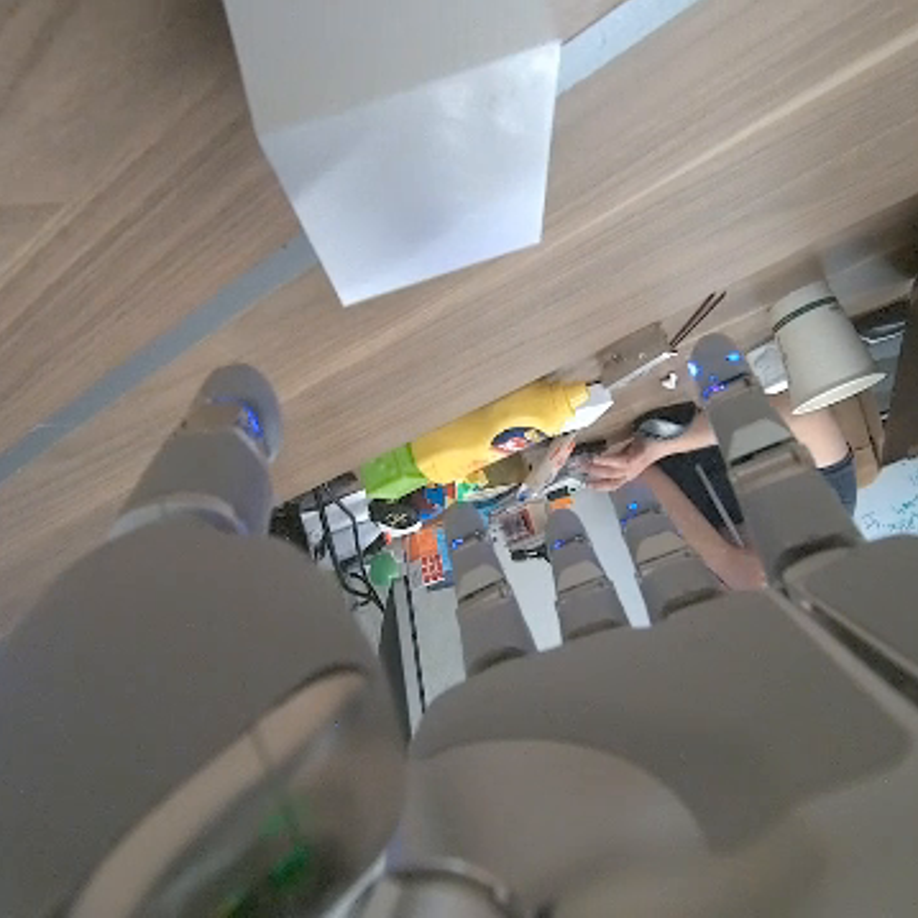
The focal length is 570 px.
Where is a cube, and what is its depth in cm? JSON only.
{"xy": [400, 139], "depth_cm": 12.4}
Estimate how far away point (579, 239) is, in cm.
30.8
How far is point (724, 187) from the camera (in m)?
0.306
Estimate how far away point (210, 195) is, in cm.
20.8
